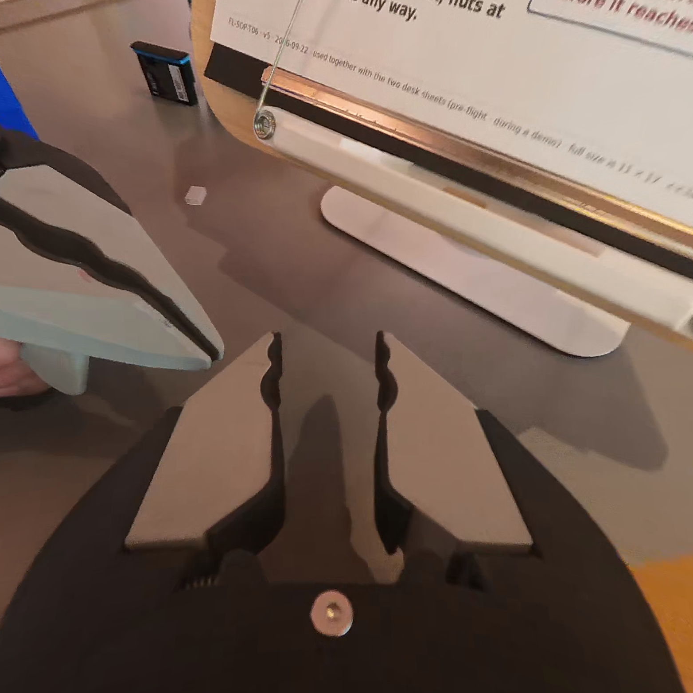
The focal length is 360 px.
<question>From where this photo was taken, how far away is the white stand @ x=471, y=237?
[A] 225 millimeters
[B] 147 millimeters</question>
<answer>B</answer>
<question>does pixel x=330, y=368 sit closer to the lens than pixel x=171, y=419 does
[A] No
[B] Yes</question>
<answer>A</answer>
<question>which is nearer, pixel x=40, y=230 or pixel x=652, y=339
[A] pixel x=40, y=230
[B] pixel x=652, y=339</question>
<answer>A</answer>
